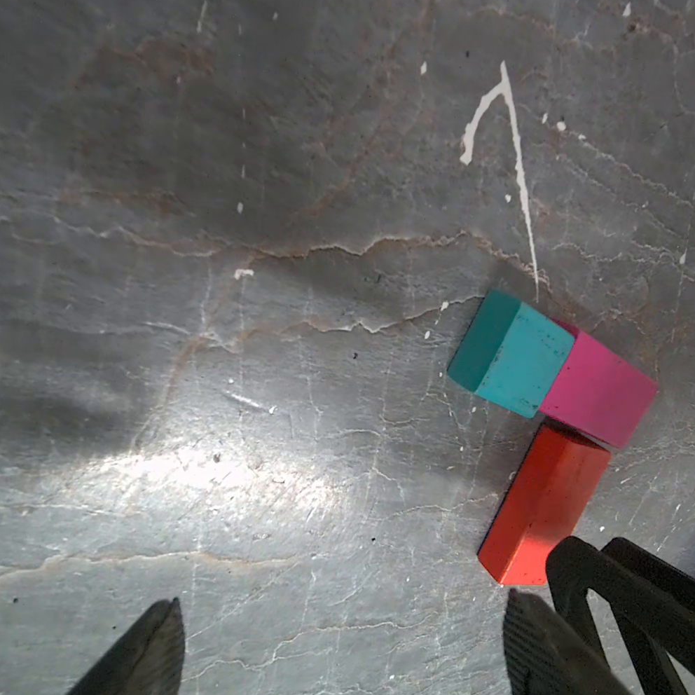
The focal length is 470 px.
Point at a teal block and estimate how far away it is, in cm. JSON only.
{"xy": [512, 352], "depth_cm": 14.0}
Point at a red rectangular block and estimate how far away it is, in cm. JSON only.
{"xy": [564, 465], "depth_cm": 17.2}
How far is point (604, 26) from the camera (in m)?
0.132
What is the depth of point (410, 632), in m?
0.193
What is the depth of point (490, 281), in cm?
14.6
